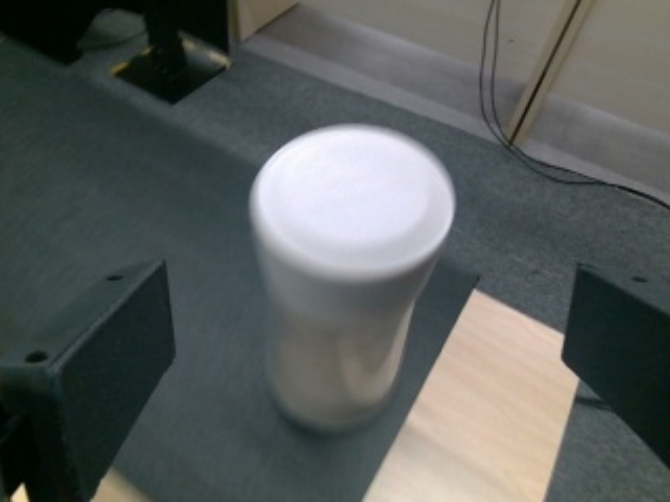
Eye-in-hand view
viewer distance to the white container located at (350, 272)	5 inches
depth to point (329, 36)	76 inches
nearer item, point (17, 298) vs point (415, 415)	Point (17, 298)
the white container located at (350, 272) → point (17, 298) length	10 inches
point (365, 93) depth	72 inches
